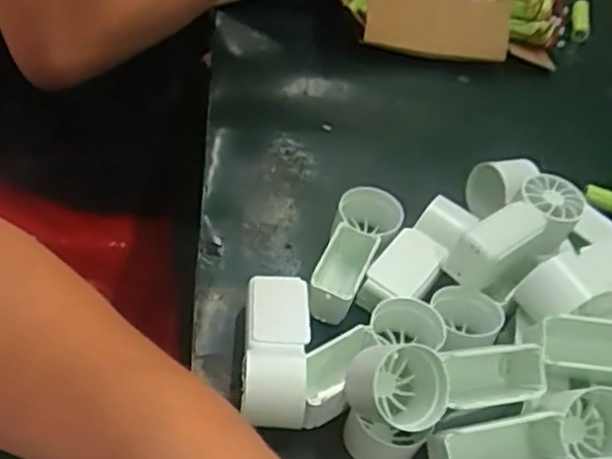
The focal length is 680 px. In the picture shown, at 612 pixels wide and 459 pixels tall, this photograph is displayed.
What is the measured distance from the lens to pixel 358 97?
1.853ft

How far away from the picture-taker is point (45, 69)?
49.1 cm

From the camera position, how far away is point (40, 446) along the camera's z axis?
25.0cm

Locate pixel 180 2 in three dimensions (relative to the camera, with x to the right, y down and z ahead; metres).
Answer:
(-0.096, -0.166, 0.524)

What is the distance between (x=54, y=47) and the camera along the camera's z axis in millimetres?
474

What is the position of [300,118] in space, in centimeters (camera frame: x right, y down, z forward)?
(-0.6, -8.1, 52.5)

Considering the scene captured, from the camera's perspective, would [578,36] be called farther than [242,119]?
Yes

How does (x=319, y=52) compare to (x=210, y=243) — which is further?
(x=319, y=52)

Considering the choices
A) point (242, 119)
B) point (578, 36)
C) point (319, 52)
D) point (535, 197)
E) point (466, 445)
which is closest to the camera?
point (466, 445)

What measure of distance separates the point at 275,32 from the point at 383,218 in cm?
23.4

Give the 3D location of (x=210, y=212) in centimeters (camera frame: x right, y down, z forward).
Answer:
(-6.4, -1.0, 44.9)

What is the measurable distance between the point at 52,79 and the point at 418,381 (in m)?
0.34

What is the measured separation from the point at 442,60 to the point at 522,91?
71 mm

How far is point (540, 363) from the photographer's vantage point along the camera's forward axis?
0.35 meters

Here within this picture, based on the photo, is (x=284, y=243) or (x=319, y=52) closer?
(x=284, y=243)

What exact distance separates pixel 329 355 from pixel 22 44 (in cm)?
31.0

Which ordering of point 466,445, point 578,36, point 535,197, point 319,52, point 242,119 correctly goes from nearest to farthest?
point 466,445 < point 535,197 < point 242,119 < point 319,52 < point 578,36

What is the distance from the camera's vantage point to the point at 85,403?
0.748ft

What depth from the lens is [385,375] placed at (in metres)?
0.34

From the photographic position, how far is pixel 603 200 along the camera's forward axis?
0.52 meters

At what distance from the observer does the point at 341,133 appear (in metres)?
0.53
